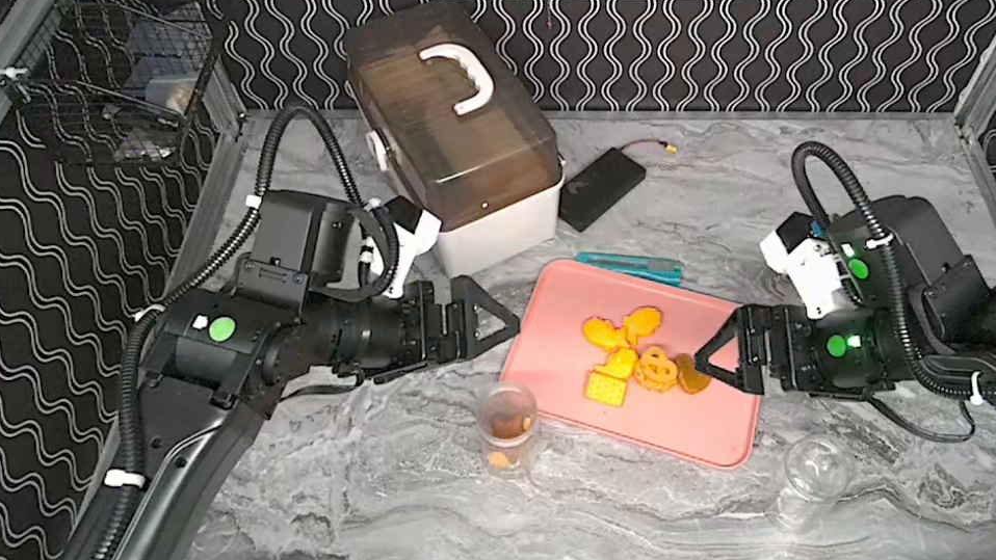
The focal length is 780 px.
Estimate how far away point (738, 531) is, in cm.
84.8
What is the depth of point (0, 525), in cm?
76.5
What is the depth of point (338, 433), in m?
0.905
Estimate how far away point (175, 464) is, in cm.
43.6
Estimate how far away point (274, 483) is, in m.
0.873
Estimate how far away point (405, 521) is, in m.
0.851
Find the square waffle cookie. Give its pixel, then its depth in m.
(598, 387), 0.927 m
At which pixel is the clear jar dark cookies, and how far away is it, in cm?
(508, 419), 85.1 cm
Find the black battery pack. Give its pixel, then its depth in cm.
(607, 178), 112.2 cm
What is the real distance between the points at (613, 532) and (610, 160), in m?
0.518
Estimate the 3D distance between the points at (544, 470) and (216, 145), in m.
0.761
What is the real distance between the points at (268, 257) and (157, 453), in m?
0.143
